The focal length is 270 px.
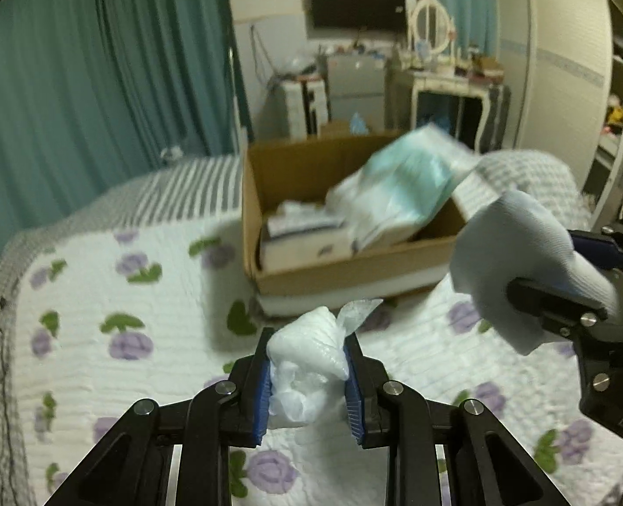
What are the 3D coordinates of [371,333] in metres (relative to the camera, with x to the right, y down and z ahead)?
(0.067, 0.089, 0.286)

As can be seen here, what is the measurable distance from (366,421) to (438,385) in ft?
0.74

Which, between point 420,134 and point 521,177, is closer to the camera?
point 420,134

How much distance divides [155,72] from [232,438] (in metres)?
2.29

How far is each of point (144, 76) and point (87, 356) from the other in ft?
7.09

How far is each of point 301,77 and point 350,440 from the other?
1.76 metres

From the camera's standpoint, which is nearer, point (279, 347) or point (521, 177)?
point (279, 347)

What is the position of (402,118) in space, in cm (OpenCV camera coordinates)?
(71.9, -107.5, 187.9)

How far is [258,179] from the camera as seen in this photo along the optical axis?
0.34m

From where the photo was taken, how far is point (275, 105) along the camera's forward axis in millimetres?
1845

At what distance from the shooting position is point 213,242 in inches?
14.05

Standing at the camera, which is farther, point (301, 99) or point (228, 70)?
point (228, 70)

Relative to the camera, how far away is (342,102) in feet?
5.16

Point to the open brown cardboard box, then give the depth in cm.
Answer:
(291, 184), 36.7 cm

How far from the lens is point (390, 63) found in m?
1.69

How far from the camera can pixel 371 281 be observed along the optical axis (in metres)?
0.25

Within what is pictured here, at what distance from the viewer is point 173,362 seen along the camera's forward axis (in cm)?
23.1

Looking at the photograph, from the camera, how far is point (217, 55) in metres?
1.53
